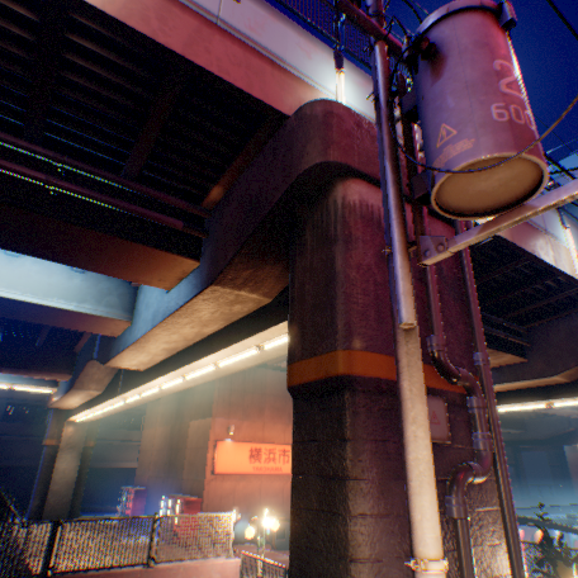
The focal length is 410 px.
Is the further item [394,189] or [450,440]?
[450,440]

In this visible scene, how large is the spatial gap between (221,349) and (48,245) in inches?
180

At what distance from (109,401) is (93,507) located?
23.7 metres

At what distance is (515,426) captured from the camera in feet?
146

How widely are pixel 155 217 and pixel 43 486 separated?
2796 cm

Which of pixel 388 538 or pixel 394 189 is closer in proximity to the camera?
pixel 394 189

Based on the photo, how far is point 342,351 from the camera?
529 centimetres

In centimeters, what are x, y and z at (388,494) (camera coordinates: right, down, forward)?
(118, 243, 485)

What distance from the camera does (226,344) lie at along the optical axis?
408 inches

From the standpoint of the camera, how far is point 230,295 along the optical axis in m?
8.75

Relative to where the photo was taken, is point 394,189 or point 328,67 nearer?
point 394,189

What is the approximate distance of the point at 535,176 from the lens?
2.88m

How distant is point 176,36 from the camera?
617 centimetres

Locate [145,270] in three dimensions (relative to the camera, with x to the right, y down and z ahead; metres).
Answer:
(-3.40, -0.45, 9.67)

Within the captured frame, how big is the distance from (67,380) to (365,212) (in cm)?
2296

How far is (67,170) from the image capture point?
8.08 metres

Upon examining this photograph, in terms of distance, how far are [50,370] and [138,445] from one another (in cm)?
2449

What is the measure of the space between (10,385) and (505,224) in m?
30.2

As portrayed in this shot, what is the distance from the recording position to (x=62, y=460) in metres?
28.6

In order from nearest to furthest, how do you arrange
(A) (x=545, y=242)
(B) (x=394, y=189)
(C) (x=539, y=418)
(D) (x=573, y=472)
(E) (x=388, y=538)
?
(B) (x=394, y=189), (E) (x=388, y=538), (A) (x=545, y=242), (C) (x=539, y=418), (D) (x=573, y=472)

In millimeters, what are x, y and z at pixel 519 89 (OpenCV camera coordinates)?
(1701, -1477, 2926)

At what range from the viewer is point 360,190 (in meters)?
6.39

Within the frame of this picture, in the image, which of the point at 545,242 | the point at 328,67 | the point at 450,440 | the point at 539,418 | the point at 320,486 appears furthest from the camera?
the point at 539,418
